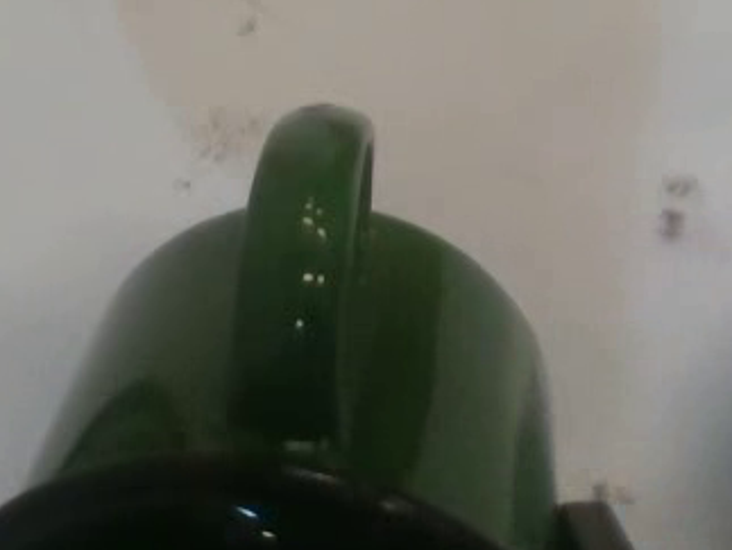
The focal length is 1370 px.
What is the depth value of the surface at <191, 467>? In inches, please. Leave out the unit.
5.2
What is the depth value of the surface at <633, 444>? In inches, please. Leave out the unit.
13.1
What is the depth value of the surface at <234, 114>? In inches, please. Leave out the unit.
13.5
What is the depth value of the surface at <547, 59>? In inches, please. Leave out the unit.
13.0
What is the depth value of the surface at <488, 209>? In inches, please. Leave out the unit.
13.2
